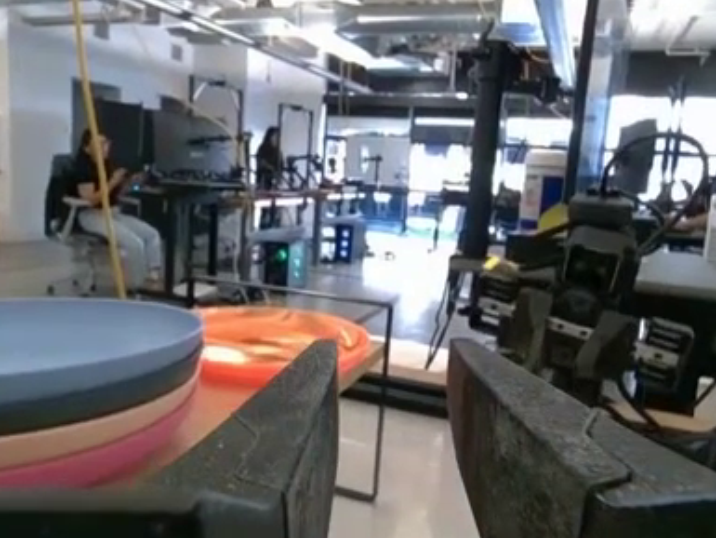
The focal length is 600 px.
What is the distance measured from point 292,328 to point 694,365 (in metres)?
0.75

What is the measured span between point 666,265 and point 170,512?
1286mm

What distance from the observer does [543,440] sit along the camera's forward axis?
0.07 m

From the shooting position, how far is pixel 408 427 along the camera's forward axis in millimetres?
688

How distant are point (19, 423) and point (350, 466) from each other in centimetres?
42.1

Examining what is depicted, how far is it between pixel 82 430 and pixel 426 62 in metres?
5.09

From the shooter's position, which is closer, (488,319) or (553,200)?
(488,319)

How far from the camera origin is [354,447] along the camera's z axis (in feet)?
2.06

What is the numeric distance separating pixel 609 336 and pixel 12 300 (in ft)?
1.45

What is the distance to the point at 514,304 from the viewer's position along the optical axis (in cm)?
56.4

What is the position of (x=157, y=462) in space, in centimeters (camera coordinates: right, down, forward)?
(-9.0, 8.7, 26.6)

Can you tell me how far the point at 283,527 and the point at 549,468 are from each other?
0.094 ft

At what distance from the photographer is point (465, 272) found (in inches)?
42.51

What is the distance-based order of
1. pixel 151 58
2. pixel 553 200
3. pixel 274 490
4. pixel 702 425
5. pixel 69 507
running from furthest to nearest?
1. pixel 151 58
2. pixel 553 200
3. pixel 702 425
4. pixel 274 490
5. pixel 69 507

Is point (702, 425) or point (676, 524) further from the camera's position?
point (702, 425)

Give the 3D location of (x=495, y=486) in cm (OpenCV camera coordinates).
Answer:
(1.8, 2.9, 8.1)

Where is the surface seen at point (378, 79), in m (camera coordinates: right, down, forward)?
(0.165, -1.579, 5.016)

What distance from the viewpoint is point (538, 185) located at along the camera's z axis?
1.25 m

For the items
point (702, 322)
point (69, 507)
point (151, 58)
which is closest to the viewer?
point (69, 507)

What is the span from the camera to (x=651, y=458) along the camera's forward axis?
0.209 ft

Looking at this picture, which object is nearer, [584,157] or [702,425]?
[702,425]

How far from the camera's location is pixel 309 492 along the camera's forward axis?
7.3cm

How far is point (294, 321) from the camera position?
1.661 ft
